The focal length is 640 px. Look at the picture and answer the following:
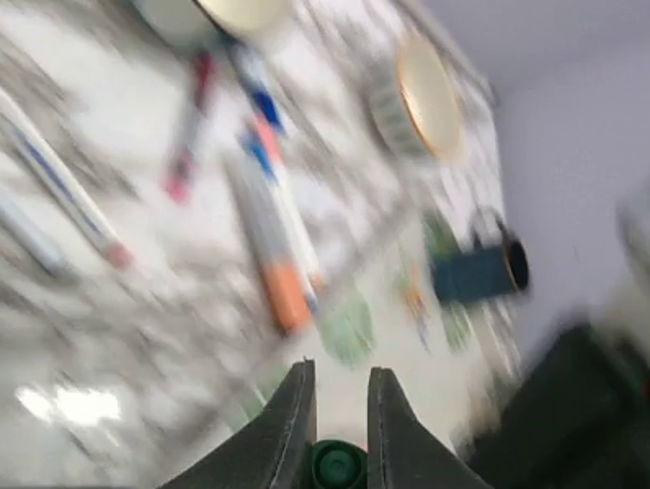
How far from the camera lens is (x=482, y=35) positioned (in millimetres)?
823

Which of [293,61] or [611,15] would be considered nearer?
[293,61]

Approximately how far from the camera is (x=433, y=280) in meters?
0.61

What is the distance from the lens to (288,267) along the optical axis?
1.407ft

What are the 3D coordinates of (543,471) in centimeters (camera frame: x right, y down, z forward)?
(6.3, 6.5, 17.5)

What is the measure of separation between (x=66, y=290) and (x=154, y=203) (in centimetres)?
7.7

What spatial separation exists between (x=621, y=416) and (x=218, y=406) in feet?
0.84

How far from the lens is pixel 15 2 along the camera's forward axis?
1.099 feet

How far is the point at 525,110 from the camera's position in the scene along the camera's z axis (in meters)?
0.92

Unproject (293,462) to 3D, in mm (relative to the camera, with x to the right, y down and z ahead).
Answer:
(-5, 31, 91)

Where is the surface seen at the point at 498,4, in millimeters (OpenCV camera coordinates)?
(207, -283, 768)

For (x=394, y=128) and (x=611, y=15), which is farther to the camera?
(x=611, y=15)

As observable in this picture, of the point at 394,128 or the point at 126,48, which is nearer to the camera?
the point at 126,48

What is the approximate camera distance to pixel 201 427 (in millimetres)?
359

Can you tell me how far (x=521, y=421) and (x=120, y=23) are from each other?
0.32m

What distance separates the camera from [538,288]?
0.83 metres

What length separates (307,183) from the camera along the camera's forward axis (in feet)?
1.62

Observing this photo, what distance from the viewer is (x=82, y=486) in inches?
11.68

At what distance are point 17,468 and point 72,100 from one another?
0.18 m

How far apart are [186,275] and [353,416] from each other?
0.547ft

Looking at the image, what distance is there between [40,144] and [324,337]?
22.5cm

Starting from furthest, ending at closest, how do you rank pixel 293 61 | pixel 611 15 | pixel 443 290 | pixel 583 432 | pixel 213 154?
pixel 611 15 > pixel 443 290 > pixel 293 61 > pixel 213 154 > pixel 583 432

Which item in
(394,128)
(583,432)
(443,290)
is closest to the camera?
(583,432)
